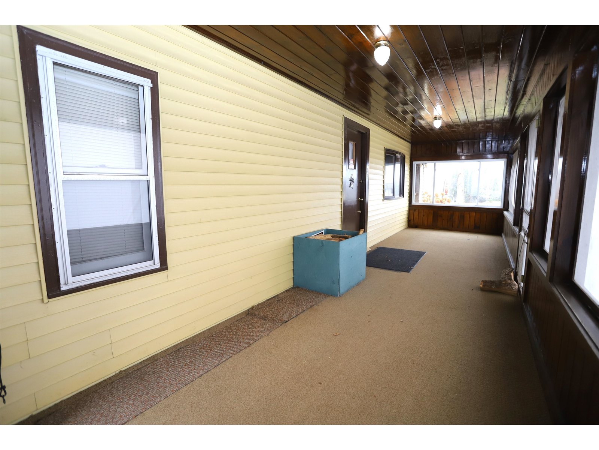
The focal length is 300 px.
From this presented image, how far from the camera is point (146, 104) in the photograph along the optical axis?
7.08 feet

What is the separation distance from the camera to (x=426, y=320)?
3.03 m

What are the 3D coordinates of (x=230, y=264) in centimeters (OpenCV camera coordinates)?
(-68, 39, 294)

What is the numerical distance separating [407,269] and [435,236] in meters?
3.45

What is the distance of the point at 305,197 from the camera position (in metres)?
4.02

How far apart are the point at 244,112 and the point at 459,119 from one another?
465 centimetres

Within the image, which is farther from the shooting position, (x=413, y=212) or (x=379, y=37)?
(x=413, y=212)

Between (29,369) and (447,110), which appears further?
(447,110)

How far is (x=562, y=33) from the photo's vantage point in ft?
6.82

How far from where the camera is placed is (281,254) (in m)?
3.64

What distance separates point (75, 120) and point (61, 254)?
82cm

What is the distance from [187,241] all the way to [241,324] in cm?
99

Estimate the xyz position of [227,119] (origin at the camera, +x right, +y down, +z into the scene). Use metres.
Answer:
(-0.68, -0.99, 2.80)

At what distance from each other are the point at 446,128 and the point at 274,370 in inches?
251

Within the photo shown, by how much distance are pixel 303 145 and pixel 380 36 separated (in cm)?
159

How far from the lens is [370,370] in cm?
221

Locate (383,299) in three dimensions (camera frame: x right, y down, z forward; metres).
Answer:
(1.02, 0.89, 3.58)

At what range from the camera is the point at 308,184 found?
4066 millimetres

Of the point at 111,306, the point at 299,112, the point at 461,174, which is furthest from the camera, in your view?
the point at 461,174

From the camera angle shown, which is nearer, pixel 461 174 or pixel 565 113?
pixel 565 113

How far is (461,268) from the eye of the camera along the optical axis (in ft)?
16.0

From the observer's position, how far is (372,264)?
506 centimetres

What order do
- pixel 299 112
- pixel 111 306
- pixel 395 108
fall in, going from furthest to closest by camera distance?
pixel 395 108, pixel 299 112, pixel 111 306
